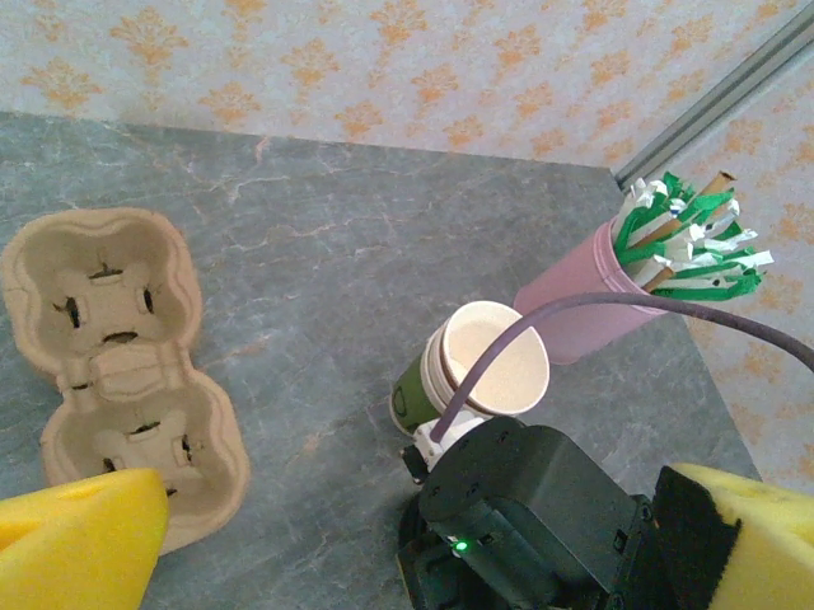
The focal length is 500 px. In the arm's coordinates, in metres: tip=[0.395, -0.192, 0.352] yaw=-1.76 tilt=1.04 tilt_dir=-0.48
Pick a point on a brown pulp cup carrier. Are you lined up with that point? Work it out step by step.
Brown pulp cup carrier: at (99, 285)
Where the gripper would land if it went straight down: (211, 562)
Gap right in the picture ~ -0.111 m
Gap up in the picture ~ 0.166 m
Picture right, in the arm's axes = (cos(yaw), sin(yaw)) = (cos(-1.76), sin(-1.76)) = (-0.188, -0.982)
Picture up, in the arm's axes = (-sin(yaw), cos(yaw)) = (0.982, -0.188)
Move = gap right * picture right + gap up * picture up = -0.111 * (-0.188, -0.982) + 0.166 * (0.982, -0.188) = (0.184, 0.078) m
Goal = tip + move = (0.395, -0.192) + (0.184, 0.078) = (0.579, -0.114) m
Length of the move = sqrt(0.184**2 + 0.078**2) = 0.200 m
Lined up (within 0.02 m)? 0.200 >= 0.02, so no
